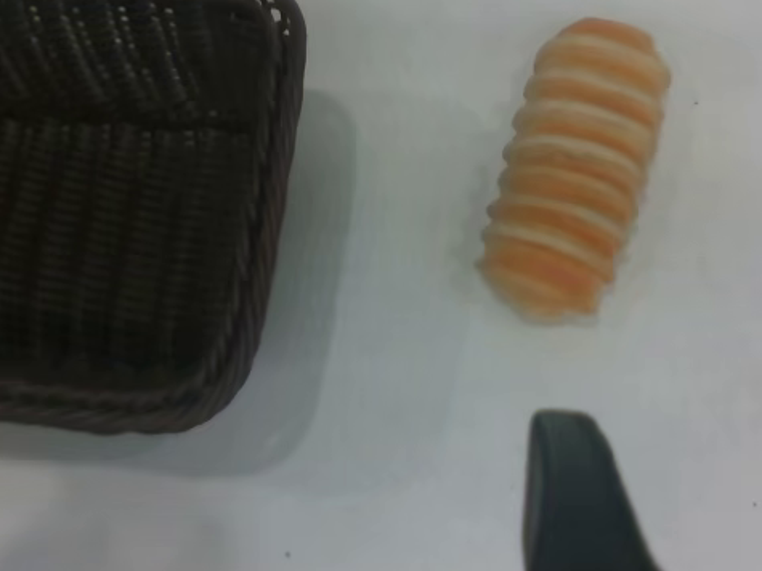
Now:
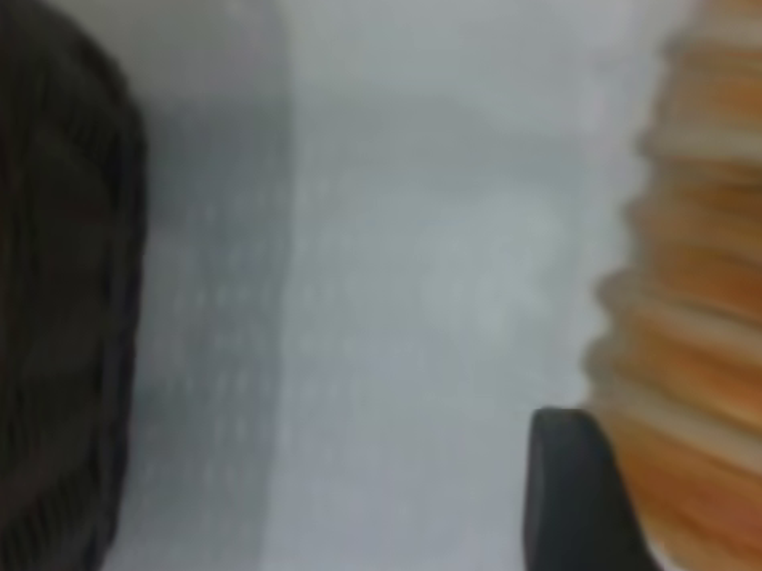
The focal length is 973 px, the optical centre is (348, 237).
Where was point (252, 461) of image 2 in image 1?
[320, 311]
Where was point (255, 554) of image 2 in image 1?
[320, 353]
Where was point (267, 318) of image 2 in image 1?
[331, 247]
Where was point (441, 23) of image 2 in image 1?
[420, 125]
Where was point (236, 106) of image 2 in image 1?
[320, 157]
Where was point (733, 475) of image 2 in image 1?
[539, 247]
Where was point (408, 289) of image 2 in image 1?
[401, 232]
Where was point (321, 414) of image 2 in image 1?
[357, 288]
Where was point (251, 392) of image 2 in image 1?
[321, 280]
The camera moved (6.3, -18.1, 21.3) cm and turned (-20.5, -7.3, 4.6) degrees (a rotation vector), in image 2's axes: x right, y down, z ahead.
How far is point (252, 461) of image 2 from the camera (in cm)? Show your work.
Same point in image 1: (320, 311)
Lens distortion: small
Corrected for the turn = (320, 311) rotated by (20.5, 7.3, -4.6) degrees = (439, -48)
Shift in y = -48 - 461 = -509 px
Pixels from centre = -48 - 237 = -285 px
Depth = (focal length * move down - pixels from centre * move ahead) / shift = (973 * (-18.1) - (-285) * 21.3) / (-509) = (-17611.3 - (-6070.5)) / (-509) = -11540.8 / (-509) = 22.7 cm
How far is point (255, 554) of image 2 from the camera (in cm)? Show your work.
Same point in image 1: (320, 353)
Lens distortion: small
Corrected for the turn = (320, 353) rotated by (20.5, 7.3, -4.6) degrees = (442, -4)
Shift in y = -4 - 554 = -558 px
Pixels from centre = -4 - 237 = -241 px
Depth = (focal length * move down - pixels from centre * move ahead) / shift = (973 * (-18.1) - (-241) * 21.3) / (-558) = (-17611.3 - (-5133.3)) / (-558) = -12478 / (-558) = 22.4 cm
